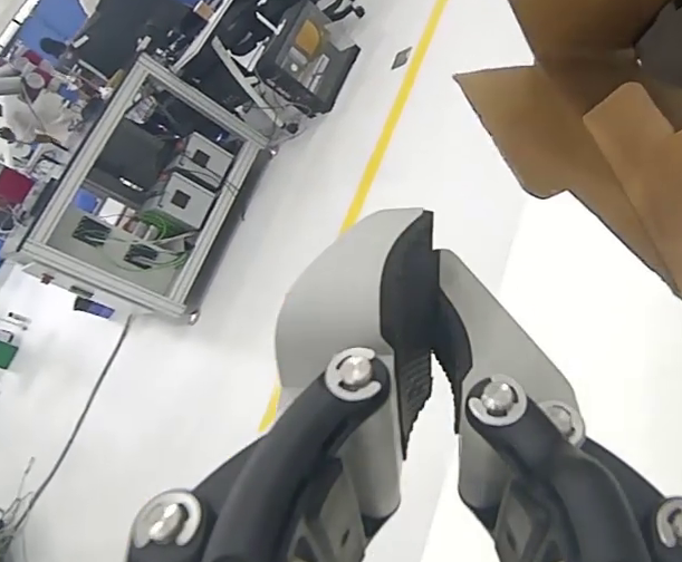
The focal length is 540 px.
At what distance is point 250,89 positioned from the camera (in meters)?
3.079

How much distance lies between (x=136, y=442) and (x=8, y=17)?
6.521m

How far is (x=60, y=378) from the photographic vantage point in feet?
15.495

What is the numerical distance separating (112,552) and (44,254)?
1461 mm

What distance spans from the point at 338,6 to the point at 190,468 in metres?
2.948

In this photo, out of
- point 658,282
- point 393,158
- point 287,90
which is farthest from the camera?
point 287,90

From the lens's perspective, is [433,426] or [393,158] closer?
[433,426]

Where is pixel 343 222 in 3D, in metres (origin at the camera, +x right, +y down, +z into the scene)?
(0.013, -0.259, 2.385)

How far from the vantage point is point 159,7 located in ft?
9.466

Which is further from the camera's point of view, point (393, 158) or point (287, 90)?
point (287, 90)

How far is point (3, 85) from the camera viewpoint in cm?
298.2

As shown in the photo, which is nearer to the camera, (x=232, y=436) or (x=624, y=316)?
(x=624, y=316)

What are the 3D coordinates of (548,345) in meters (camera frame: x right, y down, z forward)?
(0.231, 0.073, 0.573)

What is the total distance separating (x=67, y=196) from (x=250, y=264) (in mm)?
946

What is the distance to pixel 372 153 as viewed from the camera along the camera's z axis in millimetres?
2467

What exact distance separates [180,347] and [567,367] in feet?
9.332

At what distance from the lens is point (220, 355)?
8.956 feet

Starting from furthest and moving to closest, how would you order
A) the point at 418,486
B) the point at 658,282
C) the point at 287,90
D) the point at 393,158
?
the point at 287,90, the point at 393,158, the point at 418,486, the point at 658,282

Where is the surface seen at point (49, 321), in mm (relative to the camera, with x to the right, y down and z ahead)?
(-2956, 411, 5893)

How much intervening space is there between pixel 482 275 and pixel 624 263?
1091mm

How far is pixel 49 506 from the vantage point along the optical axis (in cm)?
363.7

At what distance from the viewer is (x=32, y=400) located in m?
5.083

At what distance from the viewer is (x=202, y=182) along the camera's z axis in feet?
10.371
